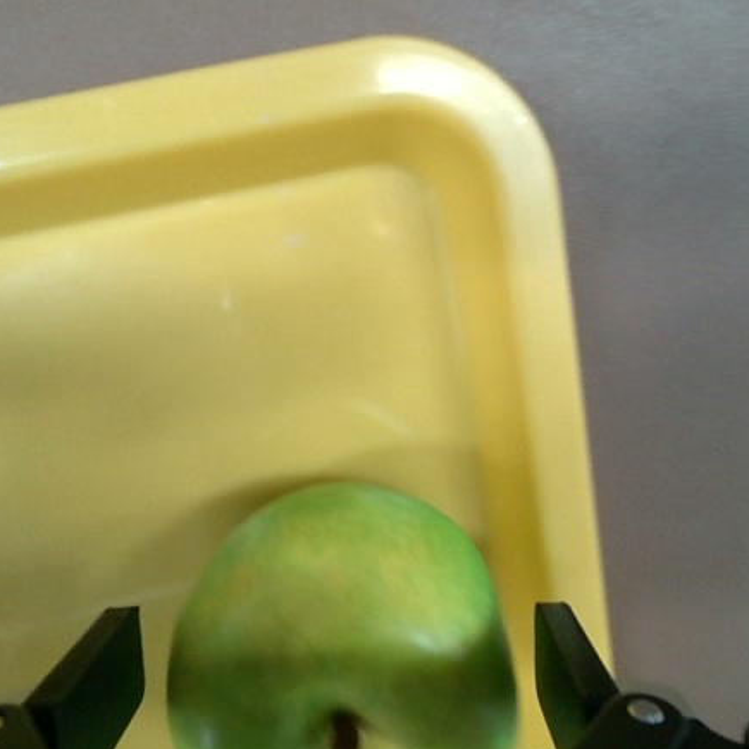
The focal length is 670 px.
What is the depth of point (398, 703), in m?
0.130
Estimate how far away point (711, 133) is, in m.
0.179
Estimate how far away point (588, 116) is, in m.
0.175
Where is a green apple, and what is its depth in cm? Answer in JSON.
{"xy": [341, 648], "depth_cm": 12.9}
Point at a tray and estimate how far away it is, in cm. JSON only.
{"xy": [135, 310], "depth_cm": 17.4}
